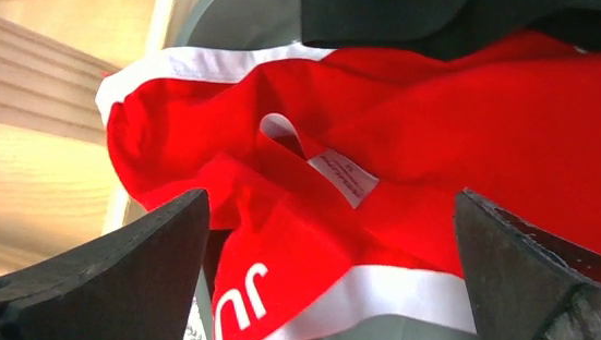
Measured in 3D, the distance from the surface at (512, 56) to the surface at (178, 27) is 19.1 centimetres.
The surface at (27, 254) is farther from the camera than the surface at (512, 56) by 13.3 centimetres.
The distance between the lens and the surface at (178, 27) is 28.7 centimetres.
The range from the camera to the surface at (475, 204) is 12.5 centimetres.
As the crow flies, the surface at (27, 254) to the surface at (515, 20) is 35.7 centimetres.
As far as I can tell, the surface at (515, 20) is 20.3 centimetres from the camera.
The surface at (584, 120) has a depth from the camera of 18.7 centimetres.
